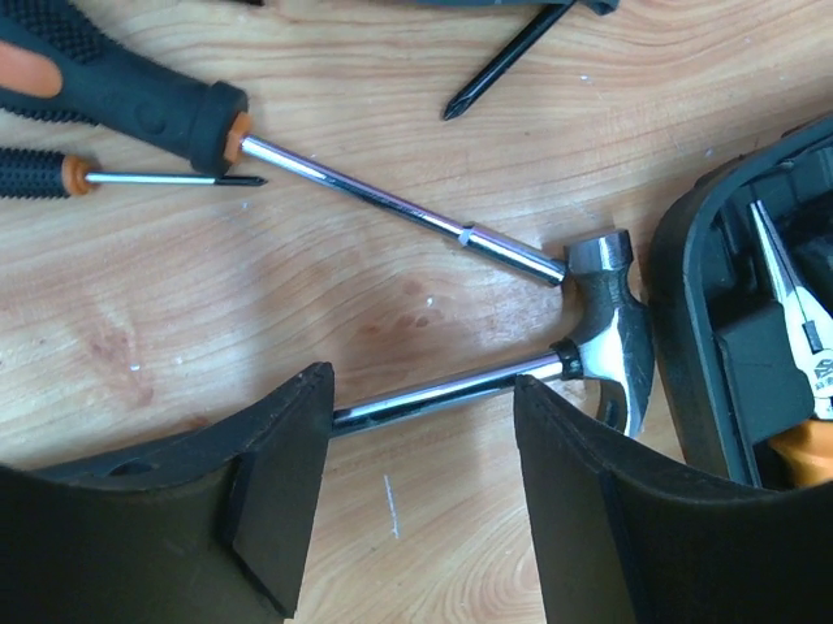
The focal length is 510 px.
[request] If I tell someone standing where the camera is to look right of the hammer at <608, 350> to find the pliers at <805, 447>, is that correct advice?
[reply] yes
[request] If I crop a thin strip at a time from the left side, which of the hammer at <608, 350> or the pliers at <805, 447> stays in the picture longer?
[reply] the pliers
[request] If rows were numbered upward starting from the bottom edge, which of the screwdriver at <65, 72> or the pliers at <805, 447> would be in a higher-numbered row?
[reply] the screwdriver
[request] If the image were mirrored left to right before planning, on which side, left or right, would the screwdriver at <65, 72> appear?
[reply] right
